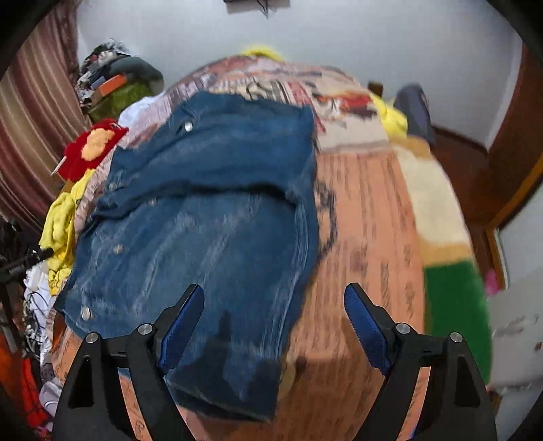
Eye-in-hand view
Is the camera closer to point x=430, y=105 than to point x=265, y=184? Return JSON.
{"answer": false}
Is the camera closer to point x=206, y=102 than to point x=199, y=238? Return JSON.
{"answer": false}
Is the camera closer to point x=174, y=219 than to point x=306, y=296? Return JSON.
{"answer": false}
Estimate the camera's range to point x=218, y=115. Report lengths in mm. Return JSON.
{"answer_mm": 333}
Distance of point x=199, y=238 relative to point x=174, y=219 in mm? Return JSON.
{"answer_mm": 69}
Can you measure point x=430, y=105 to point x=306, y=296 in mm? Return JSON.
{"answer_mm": 1785}
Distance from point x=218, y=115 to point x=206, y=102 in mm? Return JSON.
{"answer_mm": 81}
